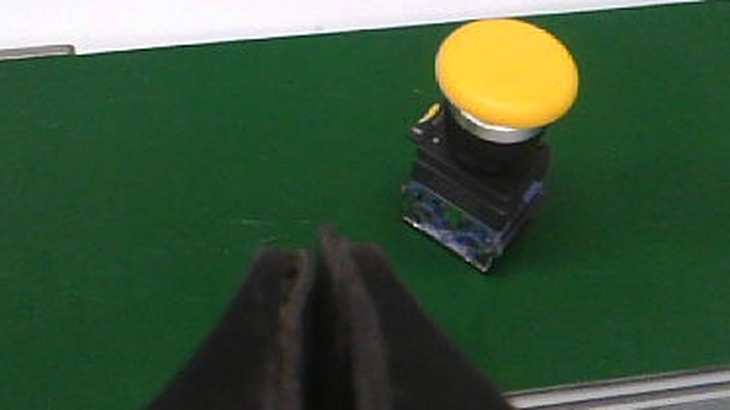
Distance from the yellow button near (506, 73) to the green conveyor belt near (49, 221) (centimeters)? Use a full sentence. The straight-line distance between the green conveyor belt near (49, 221) and the yellow button near (506, 73) is 15.4 cm.
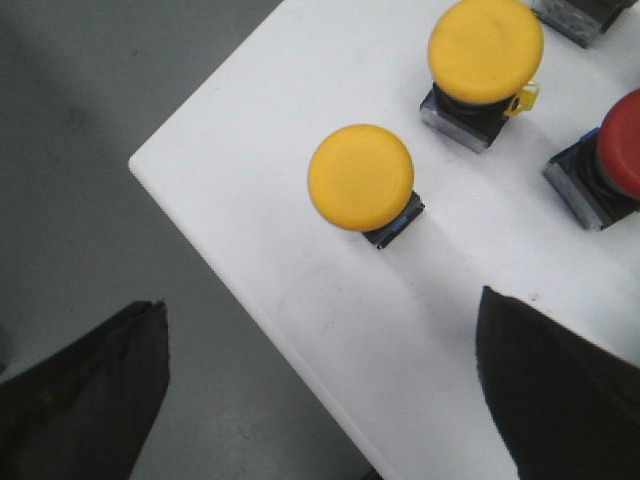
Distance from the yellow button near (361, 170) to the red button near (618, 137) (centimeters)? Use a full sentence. The straight-line distance between the red button near (618, 137) and the yellow button near (361, 170) is 8.2 cm.
